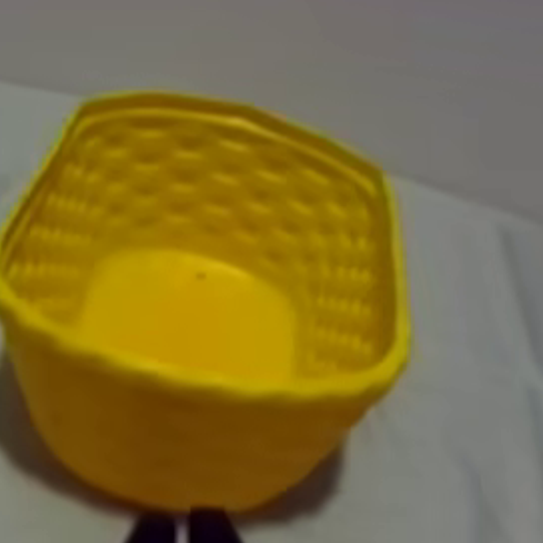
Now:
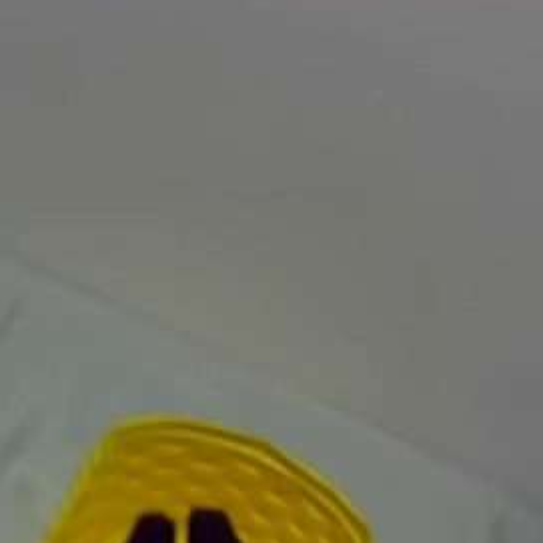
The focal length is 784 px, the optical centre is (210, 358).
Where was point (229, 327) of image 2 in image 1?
[186, 86]
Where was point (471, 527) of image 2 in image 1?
[482, 238]
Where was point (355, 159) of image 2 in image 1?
out of view
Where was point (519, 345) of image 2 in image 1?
[481, 42]
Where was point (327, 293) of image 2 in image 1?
[278, 25]
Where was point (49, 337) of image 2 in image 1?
[4, 122]
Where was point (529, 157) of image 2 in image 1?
out of view
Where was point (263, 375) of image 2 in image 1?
hidden
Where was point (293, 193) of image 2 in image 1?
out of view
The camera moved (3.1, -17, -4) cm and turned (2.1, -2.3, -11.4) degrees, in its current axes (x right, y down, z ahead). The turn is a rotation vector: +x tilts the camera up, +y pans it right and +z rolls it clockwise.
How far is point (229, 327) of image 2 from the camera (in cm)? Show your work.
Match in image 1: (186, 86)
Lens distortion: too large to triangulate
Depth ≈ 65.4 cm
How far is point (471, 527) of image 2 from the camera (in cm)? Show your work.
Match in image 1: (482, 238)
Lens distortion: too large to triangulate
Depth ≈ 62.1 cm
